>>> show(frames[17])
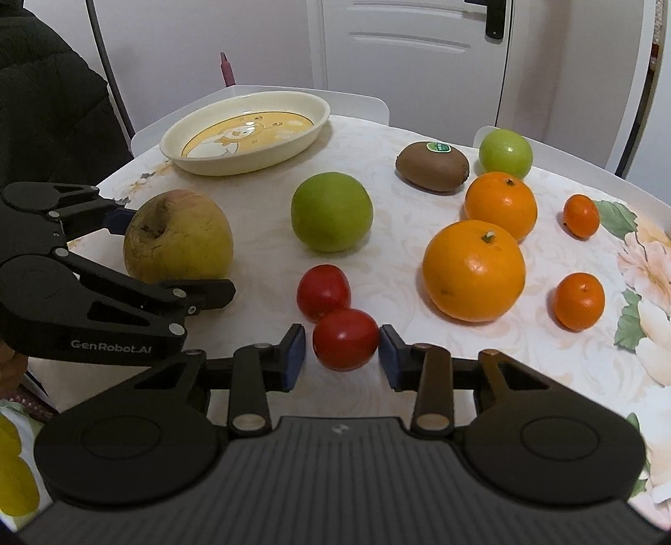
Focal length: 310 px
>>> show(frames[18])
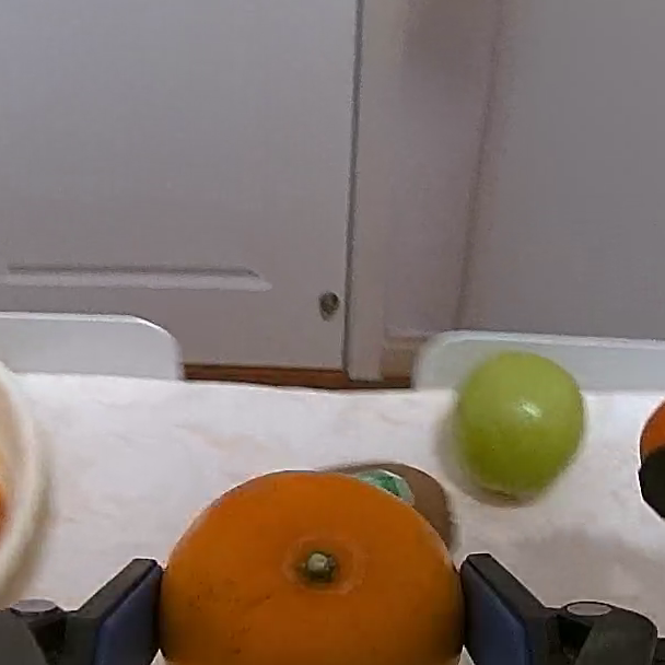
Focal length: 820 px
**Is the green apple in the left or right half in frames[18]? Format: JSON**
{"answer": "right"}

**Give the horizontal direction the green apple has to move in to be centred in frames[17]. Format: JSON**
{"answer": "right"}

